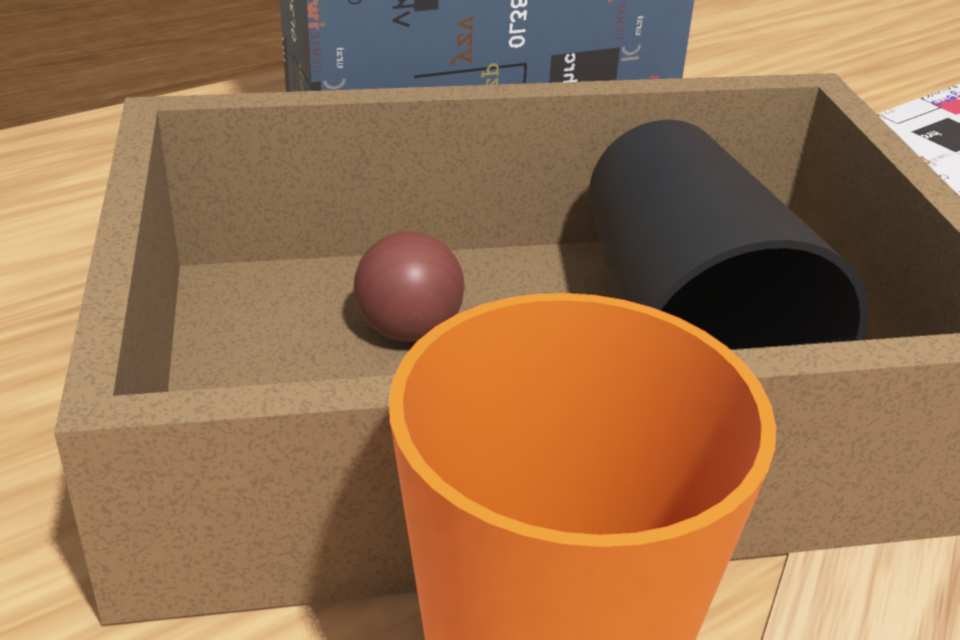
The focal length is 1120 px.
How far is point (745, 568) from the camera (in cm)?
35.6
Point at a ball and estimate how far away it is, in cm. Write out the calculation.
Position in the image: (408, 285)
Edge pixels: (362, 315), (452, 253)
Span in pixels = √((452 - 362)² + (315 - 253)²) = 109 px
Actual span ≈ 4.2 cm
Depth = focal length · actual span / span in pixels = 1120 · 4.2 / 109 = 43.2 cm
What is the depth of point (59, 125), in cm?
58.8
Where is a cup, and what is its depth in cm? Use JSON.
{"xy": [706, 219], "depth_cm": 37.2}
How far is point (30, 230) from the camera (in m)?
0.50
